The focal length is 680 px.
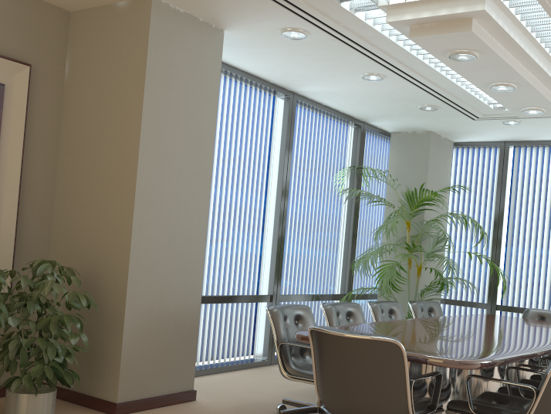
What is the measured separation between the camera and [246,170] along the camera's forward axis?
7.20 meters

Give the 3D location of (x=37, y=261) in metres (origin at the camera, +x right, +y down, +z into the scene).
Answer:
(-1.60, 0.37, 4.67)

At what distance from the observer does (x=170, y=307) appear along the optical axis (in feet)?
17.4

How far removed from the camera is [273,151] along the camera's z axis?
301 inches

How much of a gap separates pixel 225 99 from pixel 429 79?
79.1 inches

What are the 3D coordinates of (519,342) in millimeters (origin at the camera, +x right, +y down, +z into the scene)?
(1818, 1007, 4928)

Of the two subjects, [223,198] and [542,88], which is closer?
[542,88]

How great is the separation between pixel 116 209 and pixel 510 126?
529 cm

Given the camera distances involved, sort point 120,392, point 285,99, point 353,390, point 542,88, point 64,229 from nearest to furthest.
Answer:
point 353,390 < point 120,392 < point 64,229 < point 542,88 < point 285,99

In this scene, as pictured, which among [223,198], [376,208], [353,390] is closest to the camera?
[353,390]

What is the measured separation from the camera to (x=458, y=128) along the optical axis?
877 cm

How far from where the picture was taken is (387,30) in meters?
5.42

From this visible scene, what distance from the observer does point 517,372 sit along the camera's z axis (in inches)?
188

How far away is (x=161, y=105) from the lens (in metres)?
5.18

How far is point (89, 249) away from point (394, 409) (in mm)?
2663

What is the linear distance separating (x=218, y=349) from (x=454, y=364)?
3.60 meters

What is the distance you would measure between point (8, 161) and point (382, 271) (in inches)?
195

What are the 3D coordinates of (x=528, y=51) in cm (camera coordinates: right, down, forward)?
(193, -119, 518)

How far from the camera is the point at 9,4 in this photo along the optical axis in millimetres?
5216

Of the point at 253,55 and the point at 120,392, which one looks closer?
the point at 120,392

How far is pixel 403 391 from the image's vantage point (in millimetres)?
3803

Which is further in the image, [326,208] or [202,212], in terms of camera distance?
[326,208]

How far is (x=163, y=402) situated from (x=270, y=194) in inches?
118
